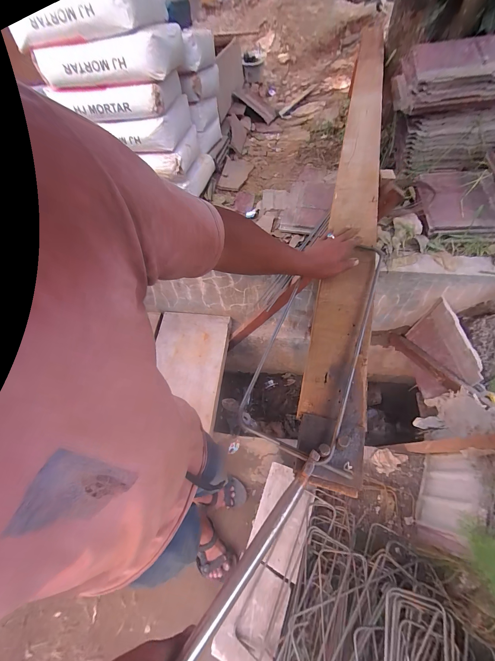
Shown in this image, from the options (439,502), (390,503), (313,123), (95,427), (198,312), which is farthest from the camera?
(313,123)

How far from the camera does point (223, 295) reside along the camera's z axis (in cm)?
140.7

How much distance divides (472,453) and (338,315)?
2.166ft

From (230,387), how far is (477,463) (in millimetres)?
1418

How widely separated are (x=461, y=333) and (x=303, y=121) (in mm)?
1782

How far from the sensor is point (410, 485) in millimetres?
1078

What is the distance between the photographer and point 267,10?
1.751 m

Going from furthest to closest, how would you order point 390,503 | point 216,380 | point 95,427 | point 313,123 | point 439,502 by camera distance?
1. point 313,123
2. point 216,380
3. point 390,503
4. point 439,502
5. point 95,427

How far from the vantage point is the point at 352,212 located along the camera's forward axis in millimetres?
702

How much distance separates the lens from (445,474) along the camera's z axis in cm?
96.8

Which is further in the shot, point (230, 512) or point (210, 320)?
point (210, 320)

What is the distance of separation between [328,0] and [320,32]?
14.7 centimetres

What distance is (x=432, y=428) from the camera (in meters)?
1.127

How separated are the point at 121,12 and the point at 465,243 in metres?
1.502

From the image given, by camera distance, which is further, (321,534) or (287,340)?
(287,340)

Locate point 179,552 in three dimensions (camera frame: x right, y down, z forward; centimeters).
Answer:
(-18.7, 61.4, 73.4)

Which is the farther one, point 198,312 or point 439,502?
point 198,312

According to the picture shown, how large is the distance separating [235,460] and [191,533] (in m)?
0.474

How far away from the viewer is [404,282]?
1.161 metres

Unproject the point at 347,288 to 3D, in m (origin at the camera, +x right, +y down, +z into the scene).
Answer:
(0.216, -0.090, 0.574)

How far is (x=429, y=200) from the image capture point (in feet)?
3.907

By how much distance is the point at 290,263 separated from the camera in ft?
1.612

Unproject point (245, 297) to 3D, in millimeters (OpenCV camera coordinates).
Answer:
(-13, -175, 1401)
